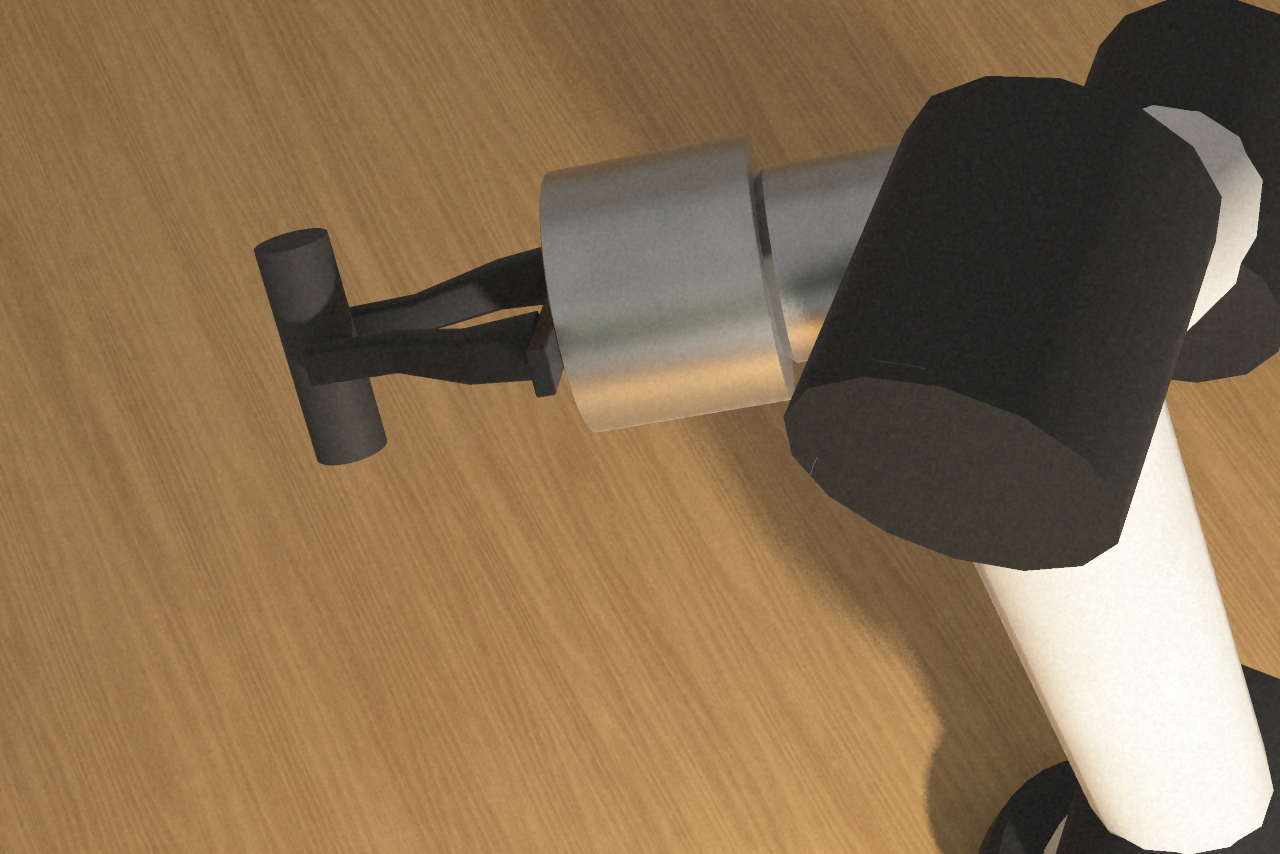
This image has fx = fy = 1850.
Q1. How much distance separates the camera from the point at <958, 160>?
A: 21.6 cm
B: 40.8 cm
C: 6.1 cm
D: 11.5 cm
A1. B

Q2. Check whether the distance from the camera to the cylinder at pixel <316, 320> is below 90 cm.
A: Yes
B: No
A2. A

Q3. Give an estimate of the distance between the point at <958, 160> and the cylinder at pixel <316, 320>.
A: 15.9 cm
B: 24.1 cm
A3. B

Q4. Checking: how far is the point at <668, 417> from my camera right now?
A: 31.1 cm
B: 103.7 cm
C: 56.8 cm
A4. C

Q5. In three-dimensional space, how far apart are the point at <473, 388> and the point at <642, 254>?
A: 33.6 cm
B: 19.2 cm
A5. A

Q6. For this image, is the camera closer to the point at <473, 388> or not, when compared with the point at <642, 254>?
A: No
B: Yes
A6. A

Q7. the point at <1275, 97> vs the point at <1048, 795>, which is further away
A: the point at <1048, 795>
B: the point at <1275, 97>
A7. A

Q8. Give an estimate of the distance between the point at <1275, 97> and the point at <420, 355>.
A: 25.8 cm
B: 5.9 cm
C: 12.4 cm
A8. A

